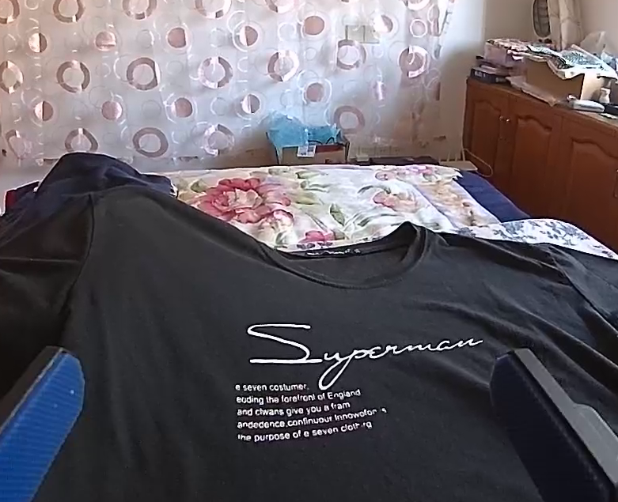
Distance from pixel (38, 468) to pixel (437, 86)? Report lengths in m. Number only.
2.425

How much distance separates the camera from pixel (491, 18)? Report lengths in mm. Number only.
2164

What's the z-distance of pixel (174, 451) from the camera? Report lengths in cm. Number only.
28.3

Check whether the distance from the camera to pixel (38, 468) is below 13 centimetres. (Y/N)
Y.

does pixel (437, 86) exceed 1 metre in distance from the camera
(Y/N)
Y.

